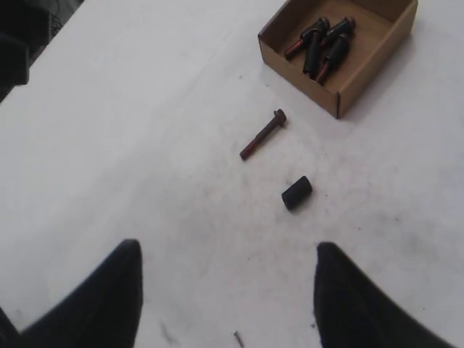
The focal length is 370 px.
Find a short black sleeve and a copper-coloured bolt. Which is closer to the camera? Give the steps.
Short black sleeve: pixel (296, 193), depth ≈ 37.5 cm
Copper-coloured bolt: pixel (262, 135), depth ≈ 42.6 cm
Compare the depths: 37.5 < 42.6
Closer to the camera: short black sleeve
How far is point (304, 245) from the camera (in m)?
0.36
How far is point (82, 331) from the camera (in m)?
0.08
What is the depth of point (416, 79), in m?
0.40
